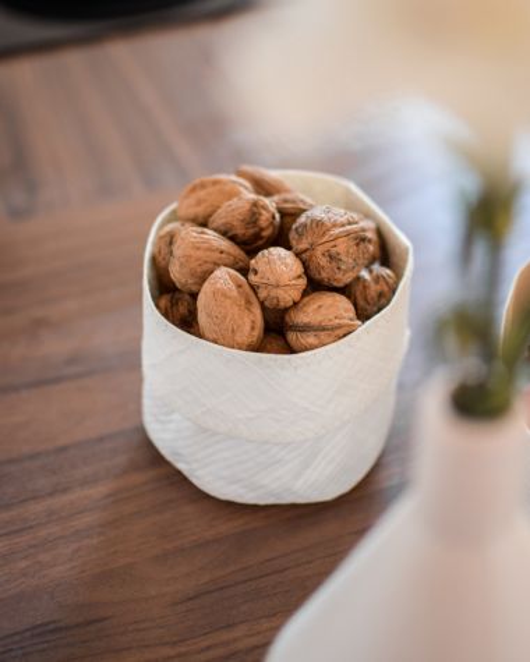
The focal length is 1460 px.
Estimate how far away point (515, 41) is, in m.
0.349
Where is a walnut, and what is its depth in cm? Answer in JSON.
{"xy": [334, 244], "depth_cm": 62.7}
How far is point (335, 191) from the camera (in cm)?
70.4
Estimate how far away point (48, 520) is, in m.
0.641
